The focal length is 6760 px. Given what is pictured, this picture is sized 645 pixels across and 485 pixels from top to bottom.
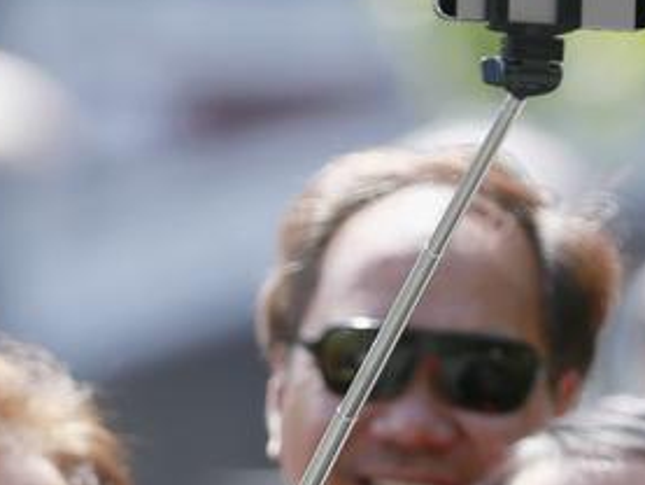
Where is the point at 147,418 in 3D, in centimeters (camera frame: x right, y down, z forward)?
(-127, 128, 4924)

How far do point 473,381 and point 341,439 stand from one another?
2.49 meters

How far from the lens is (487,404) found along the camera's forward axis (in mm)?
8800

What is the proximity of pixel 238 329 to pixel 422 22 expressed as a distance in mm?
16982

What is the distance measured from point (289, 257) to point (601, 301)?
45 cm

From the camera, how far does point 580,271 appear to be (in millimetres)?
9081

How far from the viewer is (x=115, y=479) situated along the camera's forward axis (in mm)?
8419

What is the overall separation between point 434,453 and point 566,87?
2856 cm

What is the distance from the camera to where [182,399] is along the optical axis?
50.0 m

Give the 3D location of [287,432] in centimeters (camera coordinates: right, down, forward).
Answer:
(-5, 25, 895)

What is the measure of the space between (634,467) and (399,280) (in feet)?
3.61

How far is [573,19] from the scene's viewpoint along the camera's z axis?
654cm

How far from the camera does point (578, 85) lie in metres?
37.6

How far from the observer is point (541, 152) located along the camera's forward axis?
18.8 meters

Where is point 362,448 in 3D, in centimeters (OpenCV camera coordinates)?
(5, 27, 876)

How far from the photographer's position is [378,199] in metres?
9.18

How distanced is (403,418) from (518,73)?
2176mm

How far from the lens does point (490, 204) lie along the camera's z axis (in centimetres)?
909
